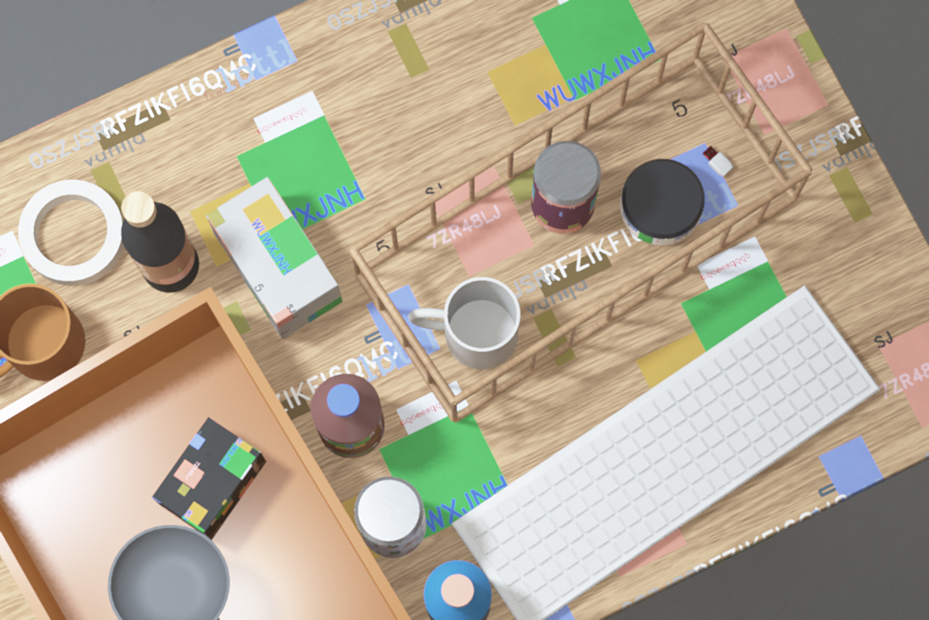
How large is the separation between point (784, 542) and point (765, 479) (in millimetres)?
670

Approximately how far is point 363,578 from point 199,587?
17.1 centimetres

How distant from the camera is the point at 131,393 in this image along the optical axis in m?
2.296

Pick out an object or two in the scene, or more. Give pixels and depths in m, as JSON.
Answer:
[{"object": "bowl", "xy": [168, 576], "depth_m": 2.185}, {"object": "can", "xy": [390, 517], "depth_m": 2.149}]

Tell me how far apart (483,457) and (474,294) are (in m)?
0.164

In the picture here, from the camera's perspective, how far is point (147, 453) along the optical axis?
7.489ft

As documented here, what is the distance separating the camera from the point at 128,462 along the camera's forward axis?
2.281 metres

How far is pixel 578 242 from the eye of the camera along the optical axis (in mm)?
2330

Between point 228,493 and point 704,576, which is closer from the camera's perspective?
point 228,493

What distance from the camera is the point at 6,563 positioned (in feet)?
7.030

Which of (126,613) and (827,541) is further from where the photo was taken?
(827,541)

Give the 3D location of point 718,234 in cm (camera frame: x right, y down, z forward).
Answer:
(26.2, -7.7, 233.1)

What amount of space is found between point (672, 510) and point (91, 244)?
0.653 meters

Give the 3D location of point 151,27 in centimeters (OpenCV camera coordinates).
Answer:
(-42.5, -38.3, 307.6)

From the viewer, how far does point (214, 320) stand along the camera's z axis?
2.278m

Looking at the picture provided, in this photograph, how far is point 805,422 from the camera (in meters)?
2.276

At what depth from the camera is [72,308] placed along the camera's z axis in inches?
91.23

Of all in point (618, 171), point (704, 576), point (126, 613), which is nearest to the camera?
point (126, 613)
